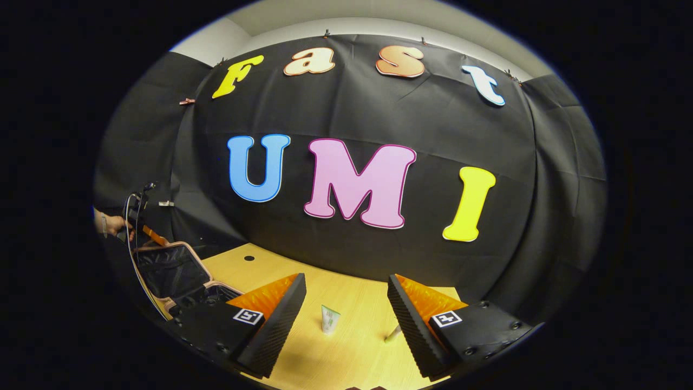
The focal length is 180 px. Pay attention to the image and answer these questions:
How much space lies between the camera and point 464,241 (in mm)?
544

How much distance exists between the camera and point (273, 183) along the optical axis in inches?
26.27

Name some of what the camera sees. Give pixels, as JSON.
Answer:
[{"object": "light suitcase", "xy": [173, 277]}, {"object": "counter", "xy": [357, 346]}]

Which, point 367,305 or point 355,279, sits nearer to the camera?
point 367,305

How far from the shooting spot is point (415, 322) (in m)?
0.067

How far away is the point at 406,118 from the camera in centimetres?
52.0

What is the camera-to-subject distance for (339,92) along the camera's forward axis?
55.0 cm

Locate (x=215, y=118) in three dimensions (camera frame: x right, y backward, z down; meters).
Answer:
(-0.774, -0.683, -0.534)

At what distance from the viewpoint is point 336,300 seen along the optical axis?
55.0 centimetres

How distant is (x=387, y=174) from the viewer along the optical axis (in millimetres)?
562

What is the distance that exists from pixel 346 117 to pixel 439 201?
1.537 ft

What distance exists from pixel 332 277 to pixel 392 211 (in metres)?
0.435

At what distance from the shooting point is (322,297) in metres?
0.560

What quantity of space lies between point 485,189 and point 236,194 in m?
1.099

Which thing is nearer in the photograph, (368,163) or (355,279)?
(368,163)

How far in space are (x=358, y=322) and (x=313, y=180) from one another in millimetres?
594

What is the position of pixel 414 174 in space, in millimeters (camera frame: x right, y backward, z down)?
(223, -545, -96)
